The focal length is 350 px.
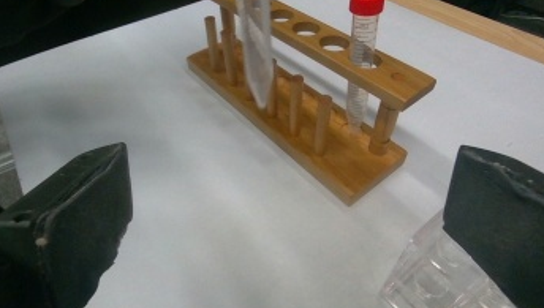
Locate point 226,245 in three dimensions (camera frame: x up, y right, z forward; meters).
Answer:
(-0.064, -0.032, 0.244)

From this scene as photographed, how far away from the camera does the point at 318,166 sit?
0.889 ft

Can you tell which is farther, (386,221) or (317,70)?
(317,70)

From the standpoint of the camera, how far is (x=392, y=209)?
0.265 metres

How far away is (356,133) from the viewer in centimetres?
29.4

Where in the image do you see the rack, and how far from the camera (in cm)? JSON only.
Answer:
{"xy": [296, 86], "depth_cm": 25.2}

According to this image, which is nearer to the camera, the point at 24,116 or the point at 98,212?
the point at 98,212

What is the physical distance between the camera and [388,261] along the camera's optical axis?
23.8 centimetres

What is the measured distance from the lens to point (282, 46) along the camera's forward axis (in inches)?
16.35

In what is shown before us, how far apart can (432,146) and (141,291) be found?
0.845 feet

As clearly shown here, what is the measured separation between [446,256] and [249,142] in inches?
7.32

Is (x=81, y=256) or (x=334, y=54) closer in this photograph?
(x=81, y=256)

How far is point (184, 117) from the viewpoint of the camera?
333 millimetres

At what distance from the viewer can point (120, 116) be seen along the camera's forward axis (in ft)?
1.101

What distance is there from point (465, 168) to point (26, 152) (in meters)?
0.348

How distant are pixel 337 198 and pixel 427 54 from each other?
235 mm

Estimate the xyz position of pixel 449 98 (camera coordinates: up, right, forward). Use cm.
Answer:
(5.5, 17.6, 34.8)

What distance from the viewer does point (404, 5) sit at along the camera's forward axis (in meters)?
0.524
